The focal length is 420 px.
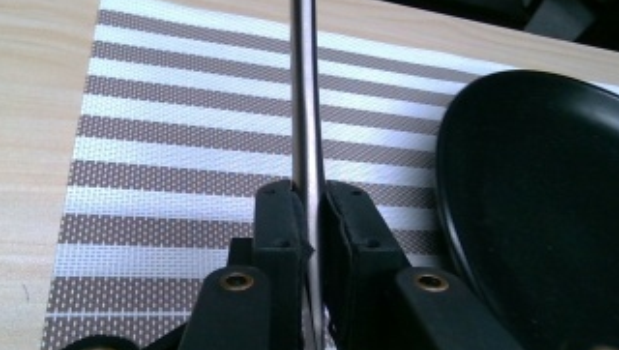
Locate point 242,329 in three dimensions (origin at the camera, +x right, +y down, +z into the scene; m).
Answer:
(-0.010, 0.022, 0.059)

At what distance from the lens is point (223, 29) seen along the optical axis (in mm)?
216

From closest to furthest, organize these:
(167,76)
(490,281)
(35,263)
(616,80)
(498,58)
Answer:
(35,263), (490,281), (167,76), (498,58), (616,80)

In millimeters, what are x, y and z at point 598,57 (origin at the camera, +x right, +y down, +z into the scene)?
(221, -90, 346)

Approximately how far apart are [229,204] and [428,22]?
0.207 metres

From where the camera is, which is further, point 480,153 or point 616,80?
point 616,80

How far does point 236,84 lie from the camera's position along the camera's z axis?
0.644 ft

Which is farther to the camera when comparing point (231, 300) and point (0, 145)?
point (0, 145)

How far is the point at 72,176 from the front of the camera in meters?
0.142

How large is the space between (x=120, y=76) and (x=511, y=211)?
0.593ft

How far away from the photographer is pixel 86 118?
15.7cm

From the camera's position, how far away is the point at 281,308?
0.257 ft

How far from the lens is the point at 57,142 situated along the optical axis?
0.147m

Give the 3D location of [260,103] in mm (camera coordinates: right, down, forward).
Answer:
(-23, -33, 193)

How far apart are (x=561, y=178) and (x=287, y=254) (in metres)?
0.190

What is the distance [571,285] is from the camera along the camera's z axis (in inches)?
7.12

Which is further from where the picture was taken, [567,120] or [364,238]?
[567,120]

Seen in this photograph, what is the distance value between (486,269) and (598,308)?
56mm

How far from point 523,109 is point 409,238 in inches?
4.10

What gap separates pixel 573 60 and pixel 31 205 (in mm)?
359

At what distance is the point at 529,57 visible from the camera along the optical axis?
1.015 feet

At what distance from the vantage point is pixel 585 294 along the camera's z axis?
180 mm

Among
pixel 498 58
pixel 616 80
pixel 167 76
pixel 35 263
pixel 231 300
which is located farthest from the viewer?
pixel 616 80
